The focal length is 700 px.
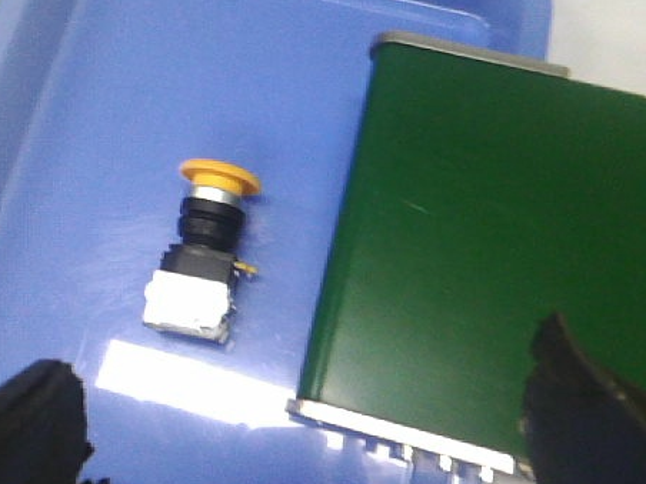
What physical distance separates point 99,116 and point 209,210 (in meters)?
0.093

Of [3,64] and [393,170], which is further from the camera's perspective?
[3,64]

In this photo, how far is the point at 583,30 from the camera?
0.383 m

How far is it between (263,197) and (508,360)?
0.469 ft

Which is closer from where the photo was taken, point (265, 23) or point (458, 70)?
point (458, 70)

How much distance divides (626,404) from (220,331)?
0.230 meters

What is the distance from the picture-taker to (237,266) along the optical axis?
309 mm

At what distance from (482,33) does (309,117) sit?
0.104m

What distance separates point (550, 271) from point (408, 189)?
0.204ft

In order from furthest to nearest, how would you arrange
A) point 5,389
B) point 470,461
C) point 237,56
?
point 237,56 → point 470,461 → point 5,389

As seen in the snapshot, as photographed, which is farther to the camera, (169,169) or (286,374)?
(169,169)

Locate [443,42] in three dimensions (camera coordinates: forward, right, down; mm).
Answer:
(295, 50, -84)

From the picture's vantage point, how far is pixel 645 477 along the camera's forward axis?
0.082 m

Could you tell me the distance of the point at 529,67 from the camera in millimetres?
293

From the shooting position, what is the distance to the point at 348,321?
26.0 centimetres

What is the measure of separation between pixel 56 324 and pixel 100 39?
15.1 cm

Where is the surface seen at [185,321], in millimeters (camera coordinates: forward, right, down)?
(295, -58, 34)

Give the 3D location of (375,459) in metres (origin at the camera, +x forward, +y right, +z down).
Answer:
(0.307, 0.023, 0.095)

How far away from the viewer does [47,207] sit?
33.5cm

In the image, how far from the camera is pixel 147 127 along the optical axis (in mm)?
351

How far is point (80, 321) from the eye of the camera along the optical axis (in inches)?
12.59

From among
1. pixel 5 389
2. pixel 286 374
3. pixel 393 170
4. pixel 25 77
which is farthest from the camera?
pixel 25 77

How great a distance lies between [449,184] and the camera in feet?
0.909
